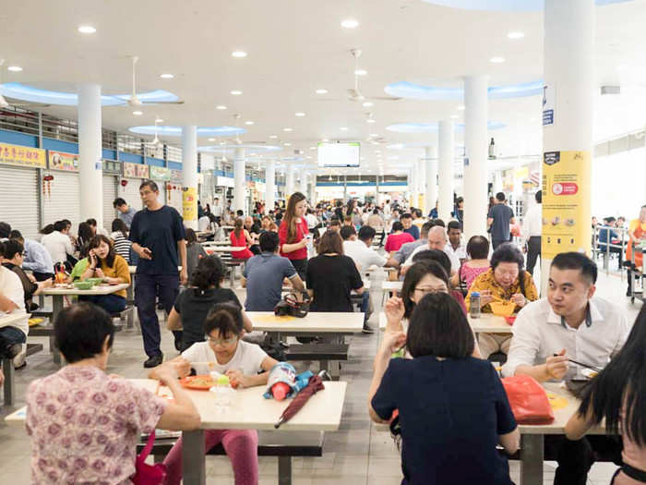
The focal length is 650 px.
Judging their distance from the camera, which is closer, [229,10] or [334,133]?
[229,10]

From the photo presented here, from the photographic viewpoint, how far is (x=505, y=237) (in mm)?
12703

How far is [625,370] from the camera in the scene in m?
2.15

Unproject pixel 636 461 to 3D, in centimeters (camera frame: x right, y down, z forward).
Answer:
(105, 73, 217)

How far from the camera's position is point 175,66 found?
35.1ft

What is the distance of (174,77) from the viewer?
38.1ft

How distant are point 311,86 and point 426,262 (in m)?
9.24

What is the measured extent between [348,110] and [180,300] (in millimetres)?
11972

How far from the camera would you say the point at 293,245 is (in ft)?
25.5

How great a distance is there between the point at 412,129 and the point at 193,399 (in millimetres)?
18978

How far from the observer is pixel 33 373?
656cm

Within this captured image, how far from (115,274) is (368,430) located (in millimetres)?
3841

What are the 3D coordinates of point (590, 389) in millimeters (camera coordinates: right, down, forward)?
(958, 526, 2326)

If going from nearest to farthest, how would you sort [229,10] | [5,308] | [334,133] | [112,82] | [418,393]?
[418,393] < [5,308] < [229,10] < [112,82] < [334,133]

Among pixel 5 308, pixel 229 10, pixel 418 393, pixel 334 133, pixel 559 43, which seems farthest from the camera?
pixel 334 133

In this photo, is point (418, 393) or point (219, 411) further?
point (219, 411)

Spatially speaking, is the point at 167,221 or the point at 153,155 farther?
the point at 153,155

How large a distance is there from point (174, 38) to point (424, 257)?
5.65 meters

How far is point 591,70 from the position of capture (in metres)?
6.29

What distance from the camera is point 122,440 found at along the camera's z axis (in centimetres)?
238

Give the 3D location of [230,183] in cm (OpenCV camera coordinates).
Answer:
(-507, -323, 3547)

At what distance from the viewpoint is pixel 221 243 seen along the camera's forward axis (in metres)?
15.4

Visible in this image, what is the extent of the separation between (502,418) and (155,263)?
479 cm
